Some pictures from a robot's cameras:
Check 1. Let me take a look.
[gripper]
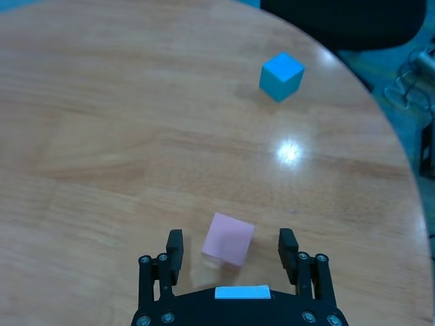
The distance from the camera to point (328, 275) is 13.2 centimetres.
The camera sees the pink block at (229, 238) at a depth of 18.4 centimetres.
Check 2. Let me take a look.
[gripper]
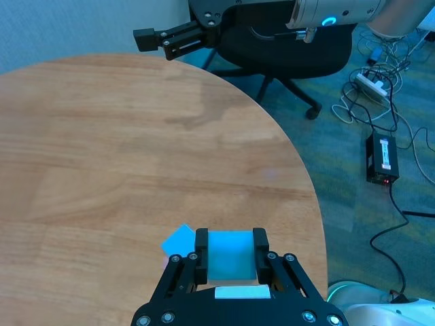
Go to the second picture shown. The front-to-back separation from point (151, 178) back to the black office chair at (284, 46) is 62.6 centimetres.
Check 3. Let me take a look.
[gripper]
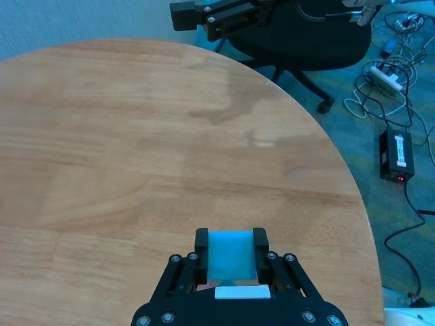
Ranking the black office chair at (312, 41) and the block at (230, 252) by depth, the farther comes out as the black office chair.
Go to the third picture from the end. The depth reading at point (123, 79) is 29.9 centimetres.
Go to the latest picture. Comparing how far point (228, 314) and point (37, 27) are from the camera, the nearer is point (228, 314).
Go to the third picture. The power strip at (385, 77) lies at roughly 133.7 centimetres from the camera.
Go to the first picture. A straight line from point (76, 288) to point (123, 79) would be 21.4 centimetres long.
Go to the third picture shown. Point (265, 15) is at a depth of 19.5 centimetres.
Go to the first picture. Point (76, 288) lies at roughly 20.0 centimetres from the camera.
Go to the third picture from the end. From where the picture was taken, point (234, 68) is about 30.1 centimetres away.
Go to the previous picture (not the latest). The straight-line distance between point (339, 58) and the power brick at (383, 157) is 49.2 centimetres.
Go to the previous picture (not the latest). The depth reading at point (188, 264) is 14.1 centimetres.
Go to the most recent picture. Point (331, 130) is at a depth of 124.6 centimetres.
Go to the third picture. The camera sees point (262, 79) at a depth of 37.7 centimetres.
